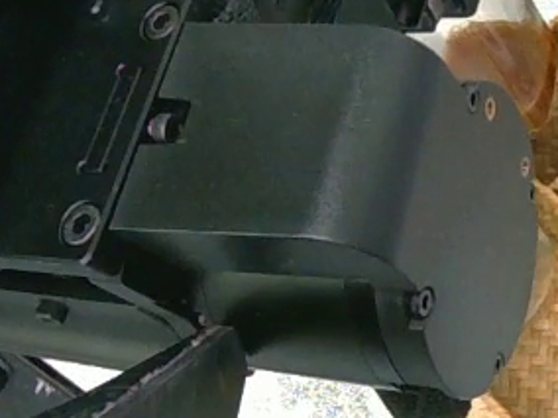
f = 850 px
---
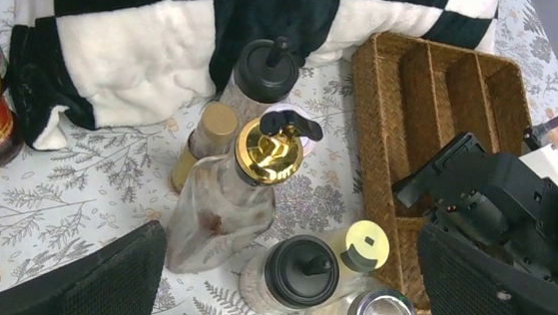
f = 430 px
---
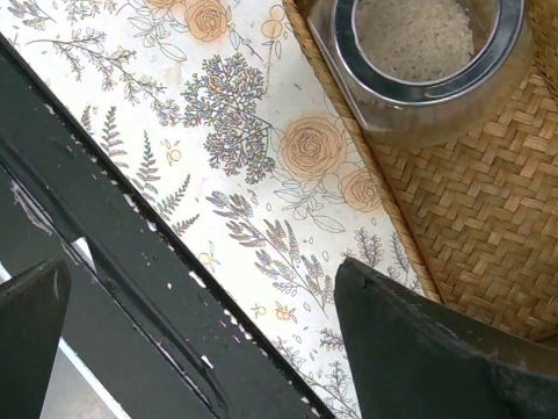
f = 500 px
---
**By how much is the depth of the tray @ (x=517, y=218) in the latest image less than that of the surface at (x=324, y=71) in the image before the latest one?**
28.3 centimeters.

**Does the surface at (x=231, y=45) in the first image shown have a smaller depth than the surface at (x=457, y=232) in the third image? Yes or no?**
Yes.

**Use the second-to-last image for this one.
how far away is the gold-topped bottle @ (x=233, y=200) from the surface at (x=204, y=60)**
25.8 centimeters.

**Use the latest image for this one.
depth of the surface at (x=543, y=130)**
29.8 centimeters.

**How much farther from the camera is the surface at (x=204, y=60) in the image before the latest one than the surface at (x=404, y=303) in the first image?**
34.2 centimeters.

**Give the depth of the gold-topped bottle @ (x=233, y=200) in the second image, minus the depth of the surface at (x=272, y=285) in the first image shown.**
11.2 centimeters.

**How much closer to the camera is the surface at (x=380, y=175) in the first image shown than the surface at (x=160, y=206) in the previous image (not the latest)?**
33.3 centimeters.

